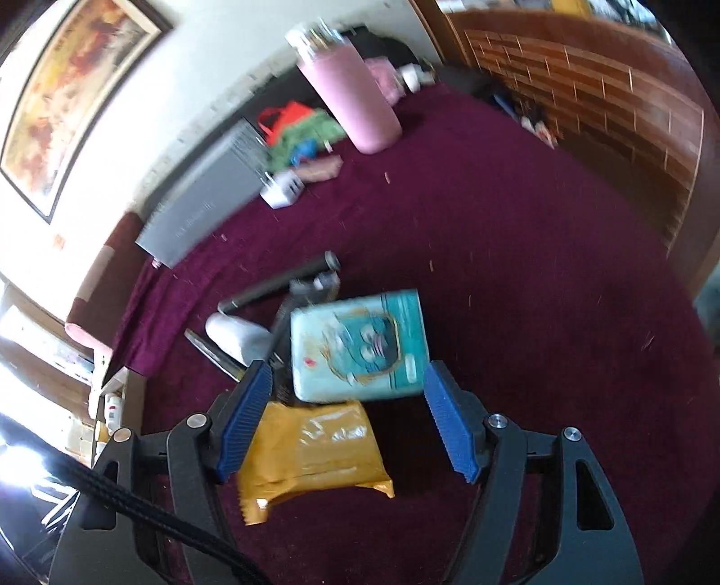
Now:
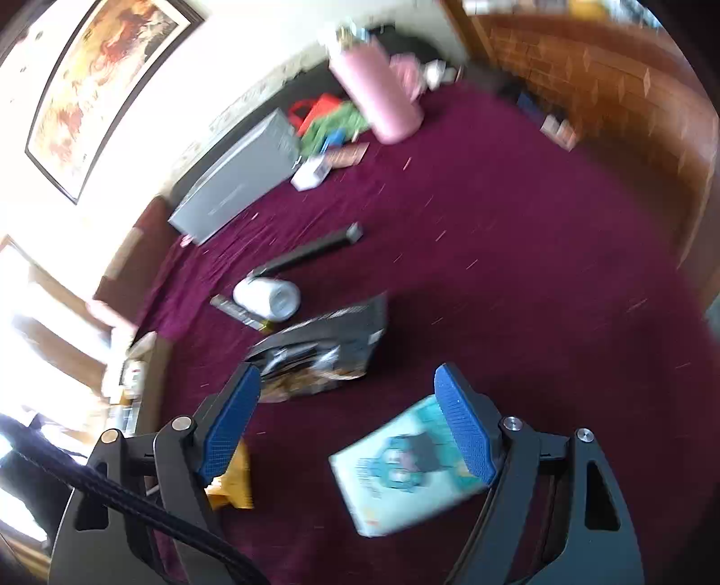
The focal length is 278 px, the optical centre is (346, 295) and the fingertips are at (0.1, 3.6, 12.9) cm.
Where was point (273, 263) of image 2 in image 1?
[247, 292]
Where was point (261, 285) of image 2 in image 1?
[232, 325]
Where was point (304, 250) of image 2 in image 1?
[280, 279]
